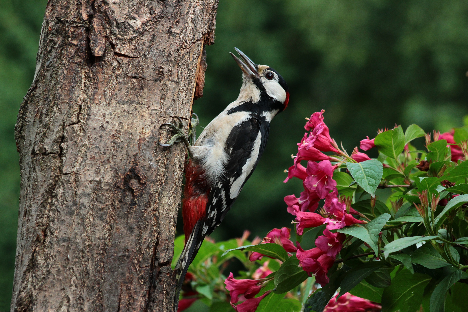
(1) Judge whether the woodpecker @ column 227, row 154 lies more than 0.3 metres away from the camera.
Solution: Yes
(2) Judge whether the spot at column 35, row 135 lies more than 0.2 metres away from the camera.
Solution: Yes
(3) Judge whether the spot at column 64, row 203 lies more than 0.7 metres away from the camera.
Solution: No
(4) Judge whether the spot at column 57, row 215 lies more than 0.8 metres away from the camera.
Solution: No
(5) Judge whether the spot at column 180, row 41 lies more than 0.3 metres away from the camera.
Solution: Yes
